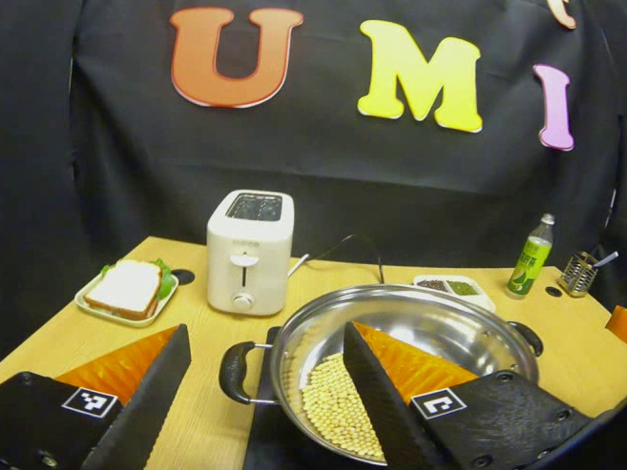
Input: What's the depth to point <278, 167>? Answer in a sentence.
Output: It's about 66.5 centimetres away.
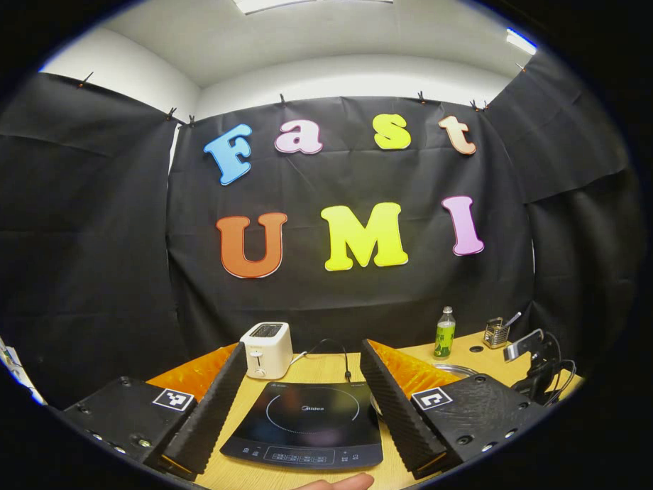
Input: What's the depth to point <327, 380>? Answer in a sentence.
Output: It's about 54.0 centimetres away.
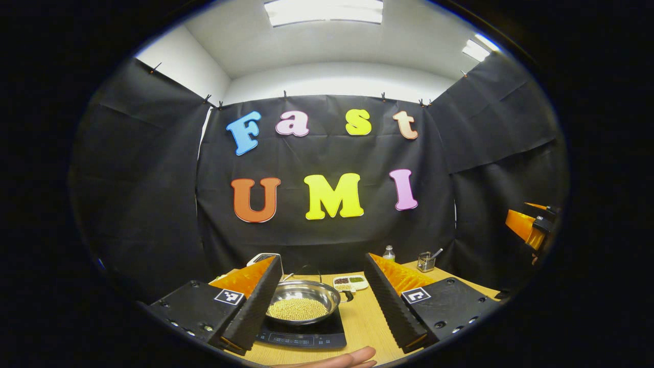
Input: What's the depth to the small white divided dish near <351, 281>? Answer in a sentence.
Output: It's about 61.2 centimetres away.
